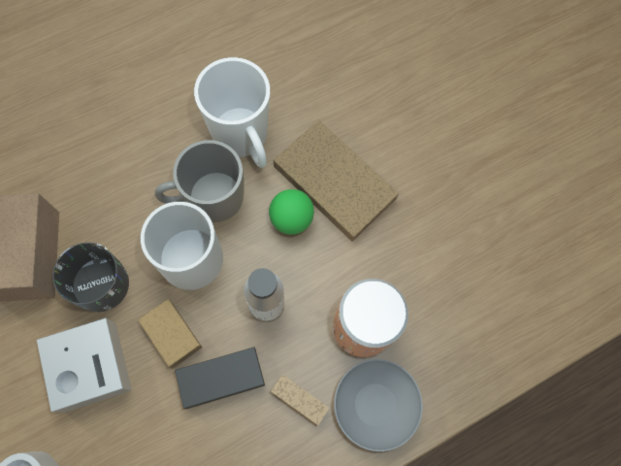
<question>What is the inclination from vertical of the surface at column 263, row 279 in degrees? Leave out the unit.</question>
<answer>90</answer>
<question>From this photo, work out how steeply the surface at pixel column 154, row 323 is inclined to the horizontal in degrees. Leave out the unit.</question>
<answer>0</answer>
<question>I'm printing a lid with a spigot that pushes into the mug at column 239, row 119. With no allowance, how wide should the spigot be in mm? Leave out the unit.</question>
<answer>80</answer>
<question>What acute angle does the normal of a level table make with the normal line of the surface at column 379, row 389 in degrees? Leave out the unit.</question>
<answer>1</answer>
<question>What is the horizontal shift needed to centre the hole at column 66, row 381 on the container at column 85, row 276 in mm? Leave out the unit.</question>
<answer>121</answer>
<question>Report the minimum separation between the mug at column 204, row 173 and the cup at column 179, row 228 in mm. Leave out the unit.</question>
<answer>7</answer>
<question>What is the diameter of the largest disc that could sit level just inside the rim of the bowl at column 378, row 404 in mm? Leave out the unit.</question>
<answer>98</answer>
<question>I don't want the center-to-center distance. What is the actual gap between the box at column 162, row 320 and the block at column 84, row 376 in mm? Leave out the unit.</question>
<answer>31</answer>
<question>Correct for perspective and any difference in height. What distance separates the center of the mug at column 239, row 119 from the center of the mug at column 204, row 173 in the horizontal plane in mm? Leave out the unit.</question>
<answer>98</answer>
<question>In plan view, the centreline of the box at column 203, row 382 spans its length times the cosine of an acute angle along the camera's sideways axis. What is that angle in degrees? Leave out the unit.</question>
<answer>16</answer>
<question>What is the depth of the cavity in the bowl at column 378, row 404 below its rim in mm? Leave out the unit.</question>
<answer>24</answer>
